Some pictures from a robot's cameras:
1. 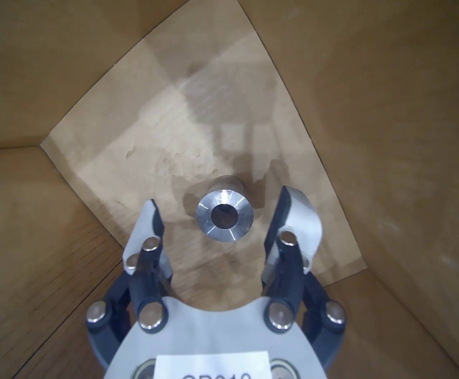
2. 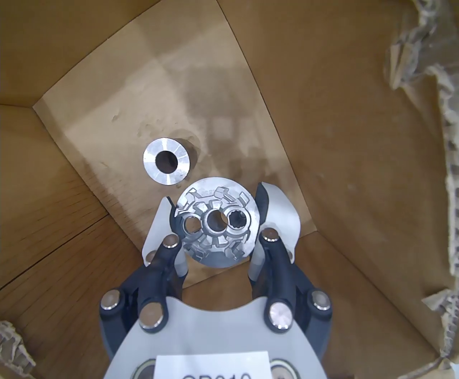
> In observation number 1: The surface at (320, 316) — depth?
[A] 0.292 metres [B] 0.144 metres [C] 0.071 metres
C
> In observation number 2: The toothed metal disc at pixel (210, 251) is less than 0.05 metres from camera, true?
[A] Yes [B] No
B
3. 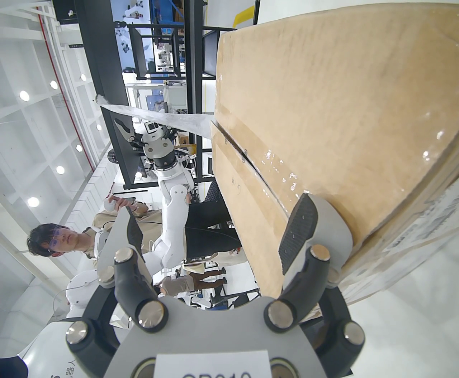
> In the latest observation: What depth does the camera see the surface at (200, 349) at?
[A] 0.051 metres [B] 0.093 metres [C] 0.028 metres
A
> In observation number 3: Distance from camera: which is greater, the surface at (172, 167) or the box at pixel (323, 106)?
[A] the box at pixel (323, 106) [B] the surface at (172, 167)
B
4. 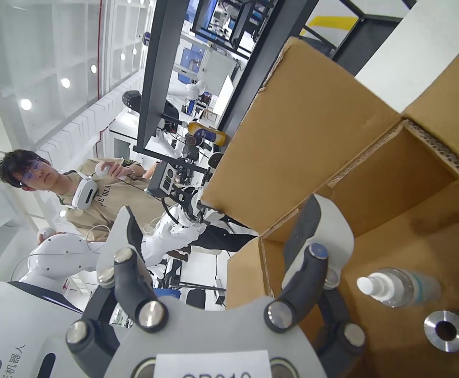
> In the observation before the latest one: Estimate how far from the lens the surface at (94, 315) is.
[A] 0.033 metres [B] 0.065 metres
B
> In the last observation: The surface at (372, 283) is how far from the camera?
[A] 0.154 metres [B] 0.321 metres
A
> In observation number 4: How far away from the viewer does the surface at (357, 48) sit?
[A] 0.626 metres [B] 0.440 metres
A
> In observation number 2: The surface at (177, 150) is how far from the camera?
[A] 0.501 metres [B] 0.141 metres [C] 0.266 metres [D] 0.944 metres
B
